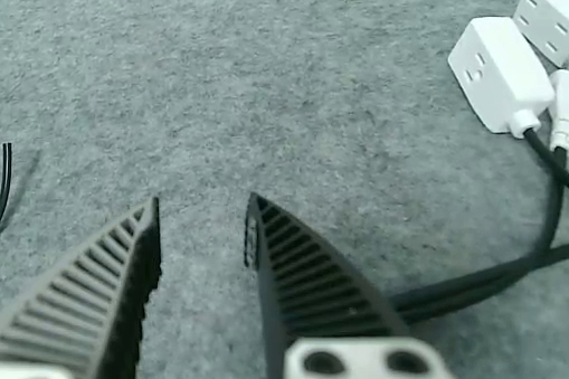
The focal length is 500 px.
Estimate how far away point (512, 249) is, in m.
0.20
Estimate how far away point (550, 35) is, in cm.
25.2
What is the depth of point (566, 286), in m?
0.18
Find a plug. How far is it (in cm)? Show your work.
Location: (501, 76)
Endpoints: (470, 21), (530, 127)
Size in pixels = √((530 − 470)² + (127 − 21)²) = 122 px
True size ≈ 5.6 cm
Depth = focal length × true size ÷ size in pixels = 500 × 5.6 ÷ 122 = 23.0 cm
